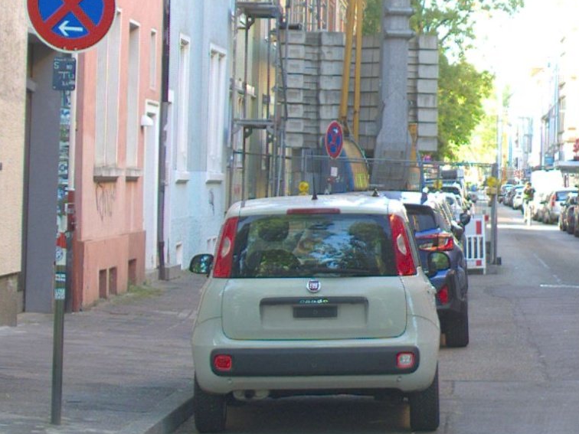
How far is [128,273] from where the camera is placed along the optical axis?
31.2m

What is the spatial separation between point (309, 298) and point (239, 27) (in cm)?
2725

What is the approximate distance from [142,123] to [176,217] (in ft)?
17.2

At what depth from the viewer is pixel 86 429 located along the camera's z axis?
15.6 metres

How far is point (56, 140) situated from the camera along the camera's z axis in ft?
94.9

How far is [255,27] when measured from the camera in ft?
150

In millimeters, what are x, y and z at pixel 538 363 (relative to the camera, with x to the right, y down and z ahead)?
(2205, 1297, 23275)

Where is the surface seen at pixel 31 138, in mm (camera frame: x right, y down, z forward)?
(-2508, -767, 25654)

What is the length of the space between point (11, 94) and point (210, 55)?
16.6 meters

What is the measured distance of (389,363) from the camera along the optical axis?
54.9ft

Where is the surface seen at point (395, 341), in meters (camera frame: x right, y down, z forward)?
(0.68, 0.79, 16.73)

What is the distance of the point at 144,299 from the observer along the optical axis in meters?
30.6

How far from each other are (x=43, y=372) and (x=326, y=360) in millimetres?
3679

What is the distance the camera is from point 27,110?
82.9 ft

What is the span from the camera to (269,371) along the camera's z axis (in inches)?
660

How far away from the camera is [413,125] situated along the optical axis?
49240 mm
